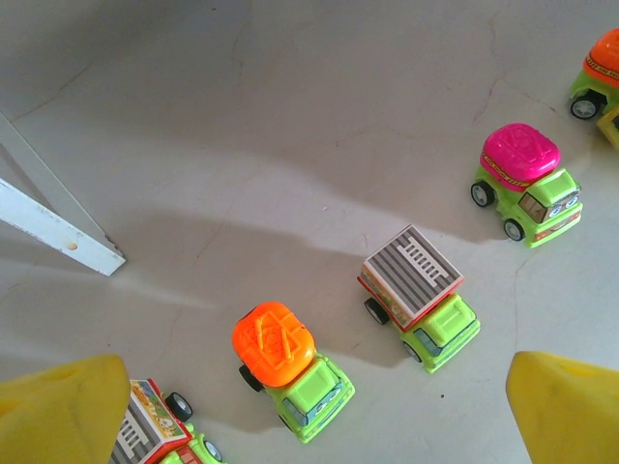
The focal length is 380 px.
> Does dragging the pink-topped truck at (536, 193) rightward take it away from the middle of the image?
yes
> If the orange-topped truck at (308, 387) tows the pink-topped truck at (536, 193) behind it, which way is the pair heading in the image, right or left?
left
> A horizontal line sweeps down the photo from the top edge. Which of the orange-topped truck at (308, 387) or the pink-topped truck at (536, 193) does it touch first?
the pink-topped truck
